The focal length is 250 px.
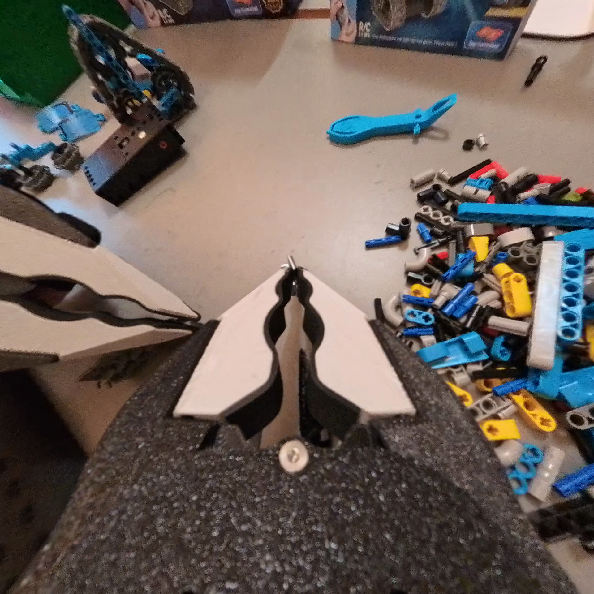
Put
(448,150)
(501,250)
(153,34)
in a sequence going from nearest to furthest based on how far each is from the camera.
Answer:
(501,250) < (448,150) < (153,34)

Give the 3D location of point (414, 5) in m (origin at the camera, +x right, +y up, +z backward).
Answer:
(0.105, 0.261, -0.223)

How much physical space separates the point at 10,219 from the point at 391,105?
0.283 meters

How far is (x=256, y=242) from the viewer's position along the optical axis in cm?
20.9

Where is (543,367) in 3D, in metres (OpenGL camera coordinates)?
(0.110, -0.032, -0.112)

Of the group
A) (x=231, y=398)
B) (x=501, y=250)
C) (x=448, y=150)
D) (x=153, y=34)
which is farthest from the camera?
(x=153, y=34)

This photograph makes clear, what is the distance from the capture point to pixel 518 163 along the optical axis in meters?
0.177

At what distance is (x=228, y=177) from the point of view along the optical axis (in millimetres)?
248

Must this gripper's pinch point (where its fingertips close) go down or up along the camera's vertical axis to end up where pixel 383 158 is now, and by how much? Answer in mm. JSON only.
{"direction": "up", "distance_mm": 101}

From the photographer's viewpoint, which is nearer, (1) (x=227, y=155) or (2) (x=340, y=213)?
(2) (x=340, y=213)

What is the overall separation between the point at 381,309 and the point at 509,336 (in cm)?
6.5

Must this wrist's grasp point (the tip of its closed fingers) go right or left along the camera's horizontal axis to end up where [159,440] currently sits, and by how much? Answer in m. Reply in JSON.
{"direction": "left", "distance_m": 0.031}

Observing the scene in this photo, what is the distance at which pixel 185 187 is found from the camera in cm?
25.8

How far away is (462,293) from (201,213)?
0.223m

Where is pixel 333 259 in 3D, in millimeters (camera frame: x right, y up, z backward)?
(27, 28, -186)

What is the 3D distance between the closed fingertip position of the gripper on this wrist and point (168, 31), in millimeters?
537

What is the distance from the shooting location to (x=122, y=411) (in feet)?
0.211

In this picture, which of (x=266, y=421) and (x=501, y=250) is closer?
(x=266, y=421)

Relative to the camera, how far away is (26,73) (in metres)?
0.381

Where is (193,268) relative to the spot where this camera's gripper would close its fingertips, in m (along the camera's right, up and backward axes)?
(-0.088, 0.009, -0.063)

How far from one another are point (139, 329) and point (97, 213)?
0.746 feet

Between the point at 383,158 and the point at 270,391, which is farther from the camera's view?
the point at 383,158

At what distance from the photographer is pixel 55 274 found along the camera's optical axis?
122 millimetres

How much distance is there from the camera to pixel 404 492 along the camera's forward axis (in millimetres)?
46

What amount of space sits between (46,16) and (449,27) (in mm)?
564

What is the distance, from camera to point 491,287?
0.144m

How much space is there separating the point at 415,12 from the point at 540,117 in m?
0.150
